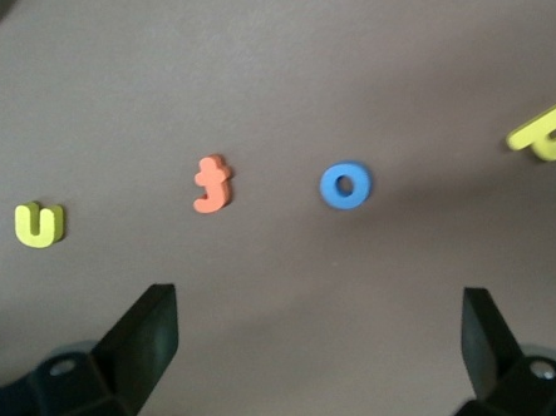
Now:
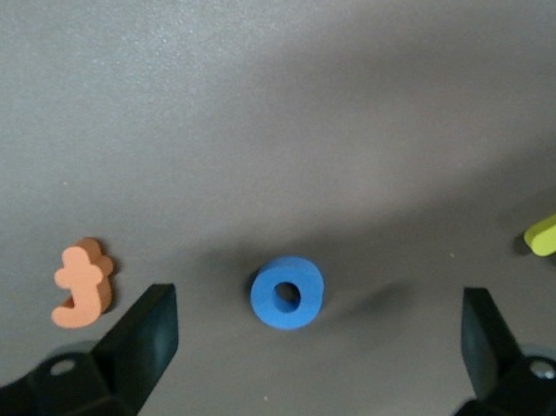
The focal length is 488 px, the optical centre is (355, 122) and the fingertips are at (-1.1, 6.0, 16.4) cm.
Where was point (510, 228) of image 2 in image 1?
[496, 132]
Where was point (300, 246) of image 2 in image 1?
[353, 153]
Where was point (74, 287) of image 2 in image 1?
[207, 185]
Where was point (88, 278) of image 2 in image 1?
[216, 178]
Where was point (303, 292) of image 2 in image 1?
[355, 183]
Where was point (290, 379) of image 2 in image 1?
[349, 246]
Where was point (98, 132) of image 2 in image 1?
[218, 82]
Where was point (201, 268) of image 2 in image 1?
[288, 171]
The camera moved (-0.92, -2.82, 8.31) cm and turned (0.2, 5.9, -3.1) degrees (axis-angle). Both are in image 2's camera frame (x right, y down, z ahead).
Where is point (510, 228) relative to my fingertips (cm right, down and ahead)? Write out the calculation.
In image 1: (496, 132)
Lens distortion: small
Corrected for the turn = (496, 132) rotated by (-0.2, -5.9, 3.1) degrees = (442, 140)
Parallax in y = 140 − 228 = -88 px
Pixels from centre = 140 − 122 = 18 px
Depth = (focal length × move down − pixels from centre × move ahead) / parallax = (488 × (-2.82) − 18 × 8.31) / (-88) = (-1376.16 − 149.58) / (-88) = -1525.74 / (-88) = 17.3 cm
Right of the camera = (x − centre x) × depth / focal length = (510 − 355) × 17.3 / 488 = 5.5 cm
Down from the camera = (y − centre y) × depth / focal length = (228 − 122) × 17.3 / 488 = 3.8 cm
Offset = (right, down, depth) − fingertips = (5.5, 3.8, 17.3) − (-1.1, 6.0, 16.4) = (6.6, -2.2, 0.9) cm
Is that point where the fingertips would close? no
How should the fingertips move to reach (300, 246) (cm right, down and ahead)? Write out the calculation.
In image 1: (353, 153)
Lens distortion: small
Corrected for the turn = (353, 153) rotated by (-0.2, -5.9, 3.1) degrees = (301, 153)
Parallax in y = 153 − 246 = -93 px
Pixels from centre = 153 − 122 = 31 px
Depth = (focal length × move down − pixels from centre × move ahead) / parallax = (488 × (-2.82) − 31 × 8.31) / (-93) = (-1376.16 − 257.61) / (-93) = -1633.77 / (-93) = 17.6 cm
Right of the camera = (x − centre x) × depth / focal length = (300 − 355) × 17.6 / 488 = -2.0 cm
Down from the camera = (y − centre y) × depth / focal length = (246 − 122) × 17.6 / 488 = 4.5 cm
Offset = (right, down, depth) − fingertips = (-2.0, 4.5, 17.6) − (-1.1, 6.0, 16.4) = (-0.9, -1.5, 1.2) cm
Is that point where the fingertips would close? maybe
